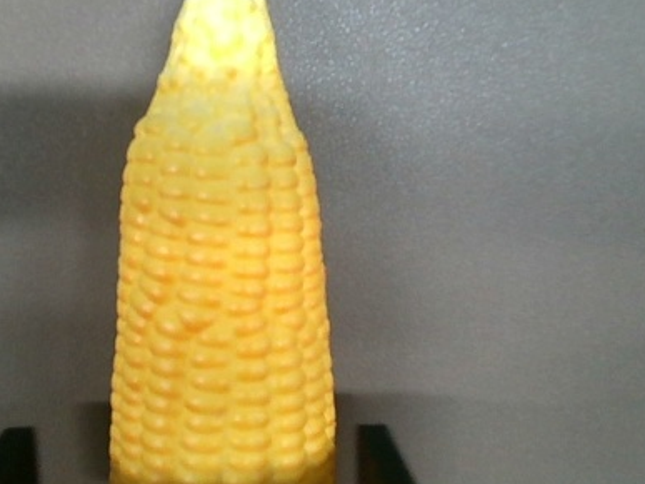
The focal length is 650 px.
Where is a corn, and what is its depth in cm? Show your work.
Location: (224, 423)
Edge pixels: (119, 279), (324, 279)
Size in pixels = 324 − 119 = 205 px
True size ≈ 4.1 cm
Distance from the camera = focal length × true size ÷ size in pixels = 650 × 4.1 ÷ 205 = 13.0 cm
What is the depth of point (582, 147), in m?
0.15
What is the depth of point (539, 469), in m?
0.17
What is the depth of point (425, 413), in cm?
16.3
